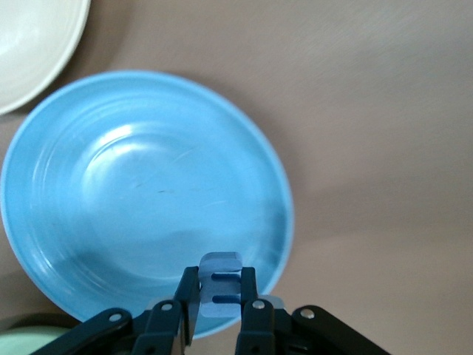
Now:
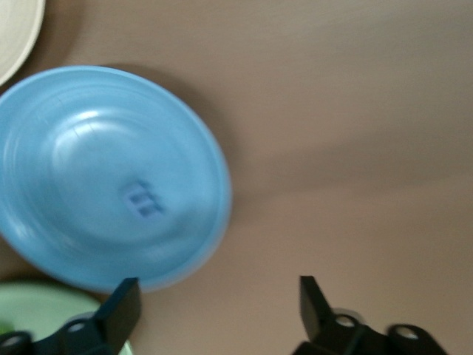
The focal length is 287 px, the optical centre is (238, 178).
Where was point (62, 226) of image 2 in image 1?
[92, 264]
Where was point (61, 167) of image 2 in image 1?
[95, 193]
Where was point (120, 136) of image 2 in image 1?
[165, 157]
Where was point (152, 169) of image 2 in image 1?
[200, 198]
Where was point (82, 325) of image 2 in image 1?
on the gripper
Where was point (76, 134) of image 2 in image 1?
[114, 155]
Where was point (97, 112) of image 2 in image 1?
[138, 128]
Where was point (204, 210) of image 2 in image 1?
[262, 250]
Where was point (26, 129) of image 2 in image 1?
[59, 148]
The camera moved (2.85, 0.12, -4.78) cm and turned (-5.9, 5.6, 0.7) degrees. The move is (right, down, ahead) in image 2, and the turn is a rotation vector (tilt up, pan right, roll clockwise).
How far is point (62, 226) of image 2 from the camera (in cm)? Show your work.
Same point in image 1: (92, 264)
Lens distortion: small
With the camera's turn undone = (92, 264) rotated by (5.9, -5.6, -0.7) degrees = (60, 238)
Parallax in y = 238 - 226 = 12 px
Pixels from centre = 238 - 178 = 60 px
Depth = (focal length · move down - pixels from centre · move ahead) / parallax = (287 · 0.12 - 60 · (-4.78)) / 12 = (34.44 - (-286.8)) / 12 = 321.24 / 12 = 26.8 cm
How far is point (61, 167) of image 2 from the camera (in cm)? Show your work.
Same point in image 1: (95, 193)
Lens distortion: small
With the camera's turn undone = (95, 193) rotated by (5.9, -5.6, -0.7) degrees = (58, 165)
Parallax in x = 58 - 61 = -3 px, too small to triangulate
Depth ≈ 24.7 cm
